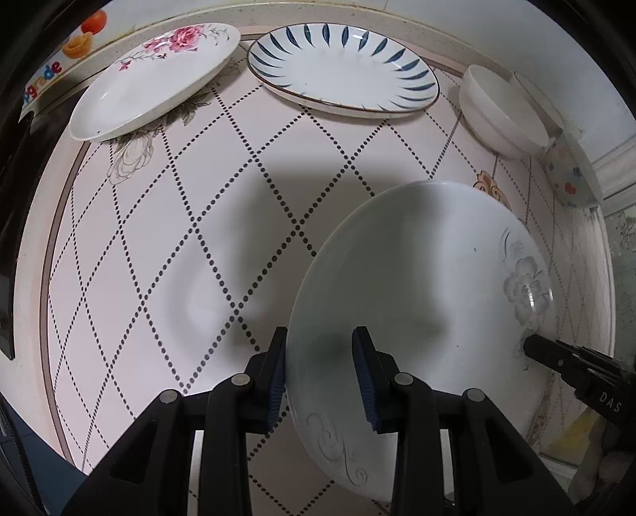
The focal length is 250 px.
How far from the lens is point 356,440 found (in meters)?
0.105

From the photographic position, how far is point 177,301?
0.130m

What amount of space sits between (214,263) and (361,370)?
103 mm

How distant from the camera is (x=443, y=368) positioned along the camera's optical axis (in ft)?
0.441

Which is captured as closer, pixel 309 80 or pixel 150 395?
pixel 150 395

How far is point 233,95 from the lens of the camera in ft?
0.539

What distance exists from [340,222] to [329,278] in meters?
0.052

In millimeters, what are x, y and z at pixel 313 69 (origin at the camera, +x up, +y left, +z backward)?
(198, 6, -179)

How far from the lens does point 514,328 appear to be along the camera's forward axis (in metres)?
0.140

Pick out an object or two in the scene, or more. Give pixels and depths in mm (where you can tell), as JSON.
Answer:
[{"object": "pink-rose plate", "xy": [155, 83]}, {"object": "blue-leaf plate", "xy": [342, 68], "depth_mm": 184}, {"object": "dotted bowl", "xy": [572, 175]}, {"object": "round table", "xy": [167, 246], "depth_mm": 136}]

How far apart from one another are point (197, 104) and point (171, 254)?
0.141m

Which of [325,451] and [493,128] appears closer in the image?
[325,451]

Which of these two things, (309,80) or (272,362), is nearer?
(272,362)

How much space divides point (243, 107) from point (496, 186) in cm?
23.8

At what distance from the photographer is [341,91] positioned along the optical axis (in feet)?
0.572

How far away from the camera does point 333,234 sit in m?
0.111

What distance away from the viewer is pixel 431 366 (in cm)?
13.4

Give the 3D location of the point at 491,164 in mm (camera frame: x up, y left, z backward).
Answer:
(106, -172, -181)
